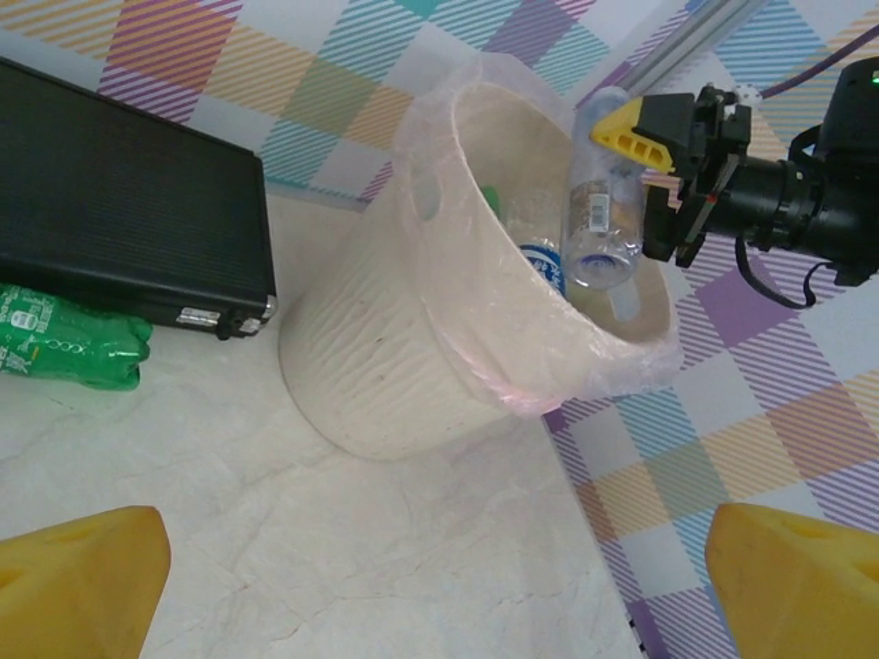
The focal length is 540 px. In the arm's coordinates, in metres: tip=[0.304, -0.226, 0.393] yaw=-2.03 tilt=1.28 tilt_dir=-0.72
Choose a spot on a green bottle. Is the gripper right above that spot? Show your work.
Green bottle: at (69, 350)
Spot straight below the gripper: below the picture
Gap right in the picture ≈ -0.070 m
Gap up in the picture ≈ 0.204 m
Picture right, in the arm's axes = (cos(yaw), sin(yaw)) = (cos(-2.03), sin(-2.03)) = (-0.443, -0.896)
Picture up, in the arm's axes = (-sin(yaw), cos(yaw)) = (0.896, -0.443)
Move = gap right · picture right + gap up · picture up = -0.070 · (-0.443, -0.896) + 0.204 · (0.896, -0.443) = (0.214, -0.028) m
Target = tip + move = (0.304, -0.226) + (0.214, -0.028) = (0.518, -0.254) m
Distance to move = √(0.214² + (-0.028)²) = 0.216 m
Lined up (within 0.02 m)? 0.216 ≥ 0.02, so no
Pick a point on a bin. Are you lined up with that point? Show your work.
Bin: at (371, 371)
Spot straight below the gripper: below the picture
Gap right in the picture ≈ 0.129 m
Gap up in the picture ≈ 0.237 m
Picture right, in the arm's axes = (cos(yaw), sin(yaw)) = (cos(-2.03), sin(-2.03)) = (-0.443, -0.896)
Picture up, in the arm's axes = (-sin(yaw), cos(yaw)) = (0.896, -0.443)
Move = gap right · picture right + gap up · picture up = 0.129 · (-0.443, -0.896) + 0.237 · (0.896, -0.443) = (0.155, -0.221) m
Target = tip + move = (0.304, -0.226) + (0.155, -0.221) = (0.459, -0.447) m
Distance to move = √(0.155² + (-0.221)²) = 0.270 m
Lined up (within 0.02 m)? 0.270 ≥ 0.02, so no
